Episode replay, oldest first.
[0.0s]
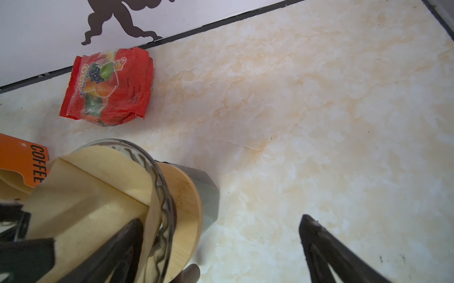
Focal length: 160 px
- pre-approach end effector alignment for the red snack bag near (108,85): left by 0.209 m, up by 0.028 m
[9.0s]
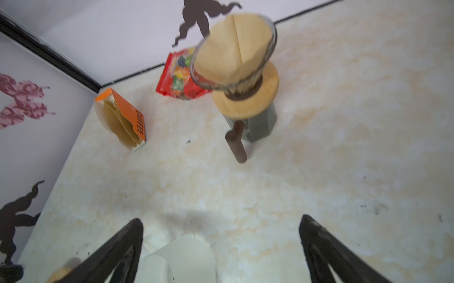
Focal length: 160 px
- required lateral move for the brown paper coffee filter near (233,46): right
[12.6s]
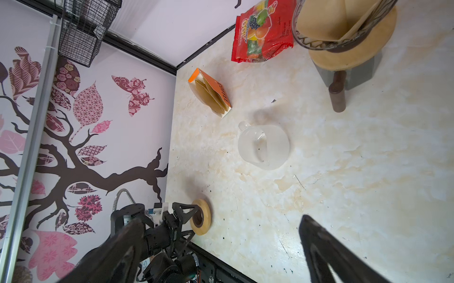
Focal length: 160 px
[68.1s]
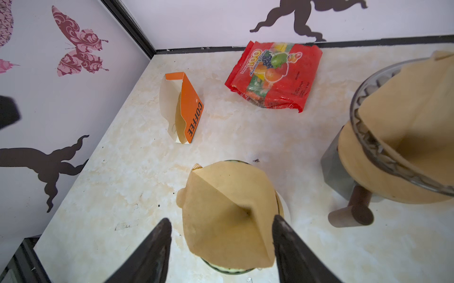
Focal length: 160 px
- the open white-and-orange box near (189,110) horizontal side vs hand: left
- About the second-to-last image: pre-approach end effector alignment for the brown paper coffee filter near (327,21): right by 0.154 m, up by 0.119 m
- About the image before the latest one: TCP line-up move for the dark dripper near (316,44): right by 0.125 m, up by 0.092 m
